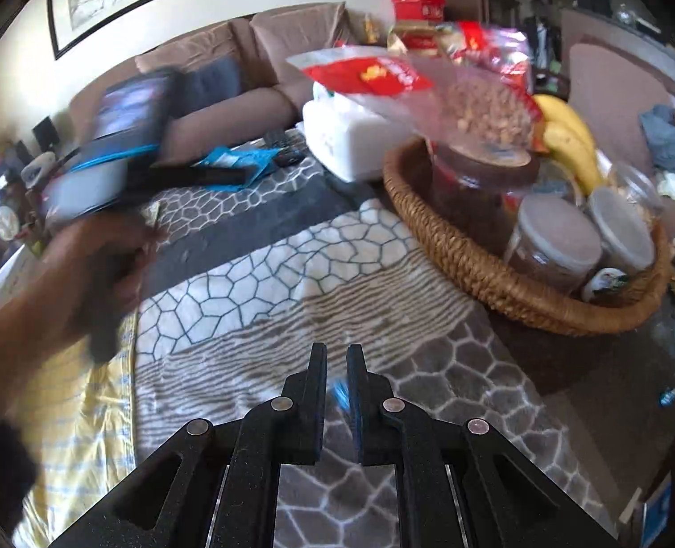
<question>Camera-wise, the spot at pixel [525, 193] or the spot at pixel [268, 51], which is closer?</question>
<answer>the spot at pixel [525, 193]</answer>
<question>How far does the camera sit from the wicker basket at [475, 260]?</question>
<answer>164 mm</answer>
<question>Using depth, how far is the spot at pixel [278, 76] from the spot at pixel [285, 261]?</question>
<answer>1367 mm</answer>
